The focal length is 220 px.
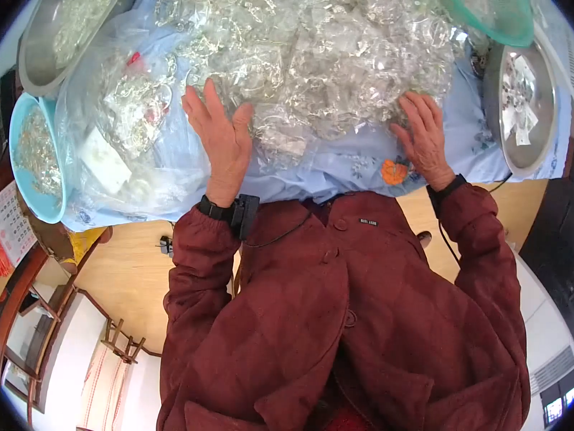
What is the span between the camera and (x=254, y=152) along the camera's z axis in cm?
35.7

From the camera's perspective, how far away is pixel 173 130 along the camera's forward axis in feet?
1.054

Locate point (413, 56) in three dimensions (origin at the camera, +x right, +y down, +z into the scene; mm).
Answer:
(181, -228, 214)

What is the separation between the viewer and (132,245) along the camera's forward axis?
54.08 inches

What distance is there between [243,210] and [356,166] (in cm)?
20.7

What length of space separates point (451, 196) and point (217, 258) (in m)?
0.379

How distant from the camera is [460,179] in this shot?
0.285 metres

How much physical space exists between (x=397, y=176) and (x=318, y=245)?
0.213 m

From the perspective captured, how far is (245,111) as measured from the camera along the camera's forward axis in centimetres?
26.6

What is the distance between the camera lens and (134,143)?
0.988ft

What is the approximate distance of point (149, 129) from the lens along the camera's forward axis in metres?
0.297

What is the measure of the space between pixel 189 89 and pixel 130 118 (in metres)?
0.127

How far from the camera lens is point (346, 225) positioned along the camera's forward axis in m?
0.317

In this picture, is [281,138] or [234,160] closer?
[234,160]

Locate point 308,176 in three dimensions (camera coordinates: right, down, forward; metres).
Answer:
(0.035, -0.063, 0.358)

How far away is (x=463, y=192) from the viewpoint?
0.861 ft

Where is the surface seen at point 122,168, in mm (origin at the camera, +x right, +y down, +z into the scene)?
(-303, -86, 316)

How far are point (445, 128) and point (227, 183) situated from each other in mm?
409

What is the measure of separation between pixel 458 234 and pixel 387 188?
170mm
